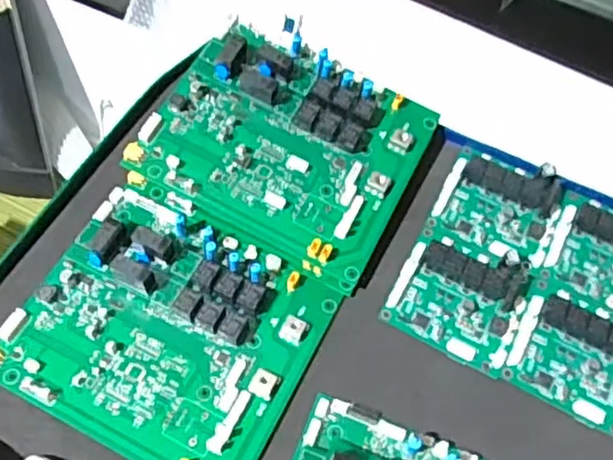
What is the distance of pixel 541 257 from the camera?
1.693ft

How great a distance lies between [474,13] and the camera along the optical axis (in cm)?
81.9

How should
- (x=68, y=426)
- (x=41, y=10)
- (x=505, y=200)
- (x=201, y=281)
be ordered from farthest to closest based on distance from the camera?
1. (x=41, y=10)
2. (x=505, y=200)
3. (x=201, y=281)
4. (x=68, y=426)

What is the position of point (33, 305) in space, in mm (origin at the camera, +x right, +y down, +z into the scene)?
(-197, 54, 472)

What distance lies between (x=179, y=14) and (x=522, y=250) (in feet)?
2.566

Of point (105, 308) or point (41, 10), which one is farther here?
point (41, 10)

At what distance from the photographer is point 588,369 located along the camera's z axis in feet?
1.554

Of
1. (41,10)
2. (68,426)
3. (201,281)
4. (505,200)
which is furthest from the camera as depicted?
(41,10)

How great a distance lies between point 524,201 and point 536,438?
0.184 meters

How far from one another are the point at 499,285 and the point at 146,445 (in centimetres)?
27.7

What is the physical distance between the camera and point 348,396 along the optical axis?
45.5 centimetres

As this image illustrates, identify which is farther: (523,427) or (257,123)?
(257,123)

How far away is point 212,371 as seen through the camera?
45.8 cm

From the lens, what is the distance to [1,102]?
130.1cm

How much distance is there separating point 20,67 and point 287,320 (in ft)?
3.267

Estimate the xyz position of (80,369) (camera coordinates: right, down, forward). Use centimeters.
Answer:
(-15.6, 9.6, 45.1)

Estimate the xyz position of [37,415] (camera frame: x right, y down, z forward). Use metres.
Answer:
(-0.180, 0.124, 0.435)

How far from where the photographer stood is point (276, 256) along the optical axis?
1.627 feet

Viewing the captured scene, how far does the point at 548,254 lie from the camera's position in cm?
51.8

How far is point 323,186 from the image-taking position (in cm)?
51.3

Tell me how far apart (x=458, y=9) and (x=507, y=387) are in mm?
533

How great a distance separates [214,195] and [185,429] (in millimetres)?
173

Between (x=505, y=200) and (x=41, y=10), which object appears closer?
(x=505, y=200)
